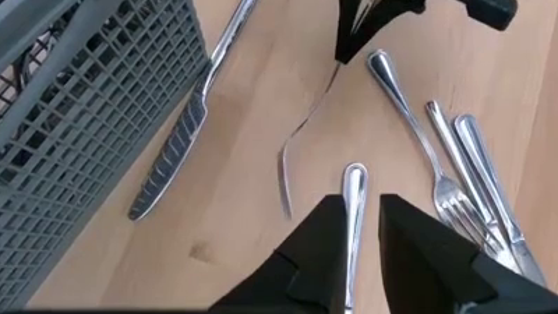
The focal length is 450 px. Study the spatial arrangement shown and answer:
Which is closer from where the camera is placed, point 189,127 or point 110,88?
point 110,88

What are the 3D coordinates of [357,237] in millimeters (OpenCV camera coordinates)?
(63, 63, 353)

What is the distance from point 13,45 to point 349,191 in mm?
248

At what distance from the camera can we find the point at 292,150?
1.218 ft

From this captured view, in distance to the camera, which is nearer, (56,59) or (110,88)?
(56,59)

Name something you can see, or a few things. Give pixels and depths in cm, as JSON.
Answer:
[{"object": "fork", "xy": [283, 172], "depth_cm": 36.6}, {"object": "knife", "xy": [197, 103], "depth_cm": 37.9}]

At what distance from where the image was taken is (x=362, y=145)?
37.1 centimetres

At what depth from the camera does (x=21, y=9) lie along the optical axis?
18.0 cm

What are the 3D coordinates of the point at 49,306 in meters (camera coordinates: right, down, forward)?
(-0.165, 0.108, 0.346)

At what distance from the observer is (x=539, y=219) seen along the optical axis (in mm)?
355

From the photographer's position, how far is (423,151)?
1.214 ft

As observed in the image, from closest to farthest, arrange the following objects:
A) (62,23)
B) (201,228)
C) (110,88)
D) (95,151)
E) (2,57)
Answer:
(2,57)
(62,23)
(110,88)
(95,151)
(201,228)

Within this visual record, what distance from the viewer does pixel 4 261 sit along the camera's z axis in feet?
0.938

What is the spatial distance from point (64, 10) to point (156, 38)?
97 millimetres

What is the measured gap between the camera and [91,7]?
0.217m

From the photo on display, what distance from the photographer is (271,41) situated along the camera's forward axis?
1.295ft

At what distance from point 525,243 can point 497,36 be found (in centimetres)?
18.5

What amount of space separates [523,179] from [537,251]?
0.195 feet
